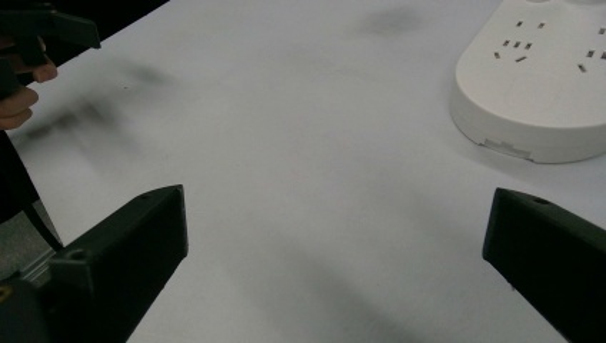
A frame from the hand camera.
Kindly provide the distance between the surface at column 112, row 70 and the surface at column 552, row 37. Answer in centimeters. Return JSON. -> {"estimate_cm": 47.4}
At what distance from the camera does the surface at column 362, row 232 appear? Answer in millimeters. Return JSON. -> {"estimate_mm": 181}
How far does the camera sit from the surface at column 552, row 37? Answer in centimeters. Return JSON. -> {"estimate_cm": 19.0}
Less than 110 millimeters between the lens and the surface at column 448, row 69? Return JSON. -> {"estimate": false}
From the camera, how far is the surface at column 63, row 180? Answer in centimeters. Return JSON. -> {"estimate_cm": 29.5}
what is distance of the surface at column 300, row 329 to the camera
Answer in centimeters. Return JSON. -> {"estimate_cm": 15.9}
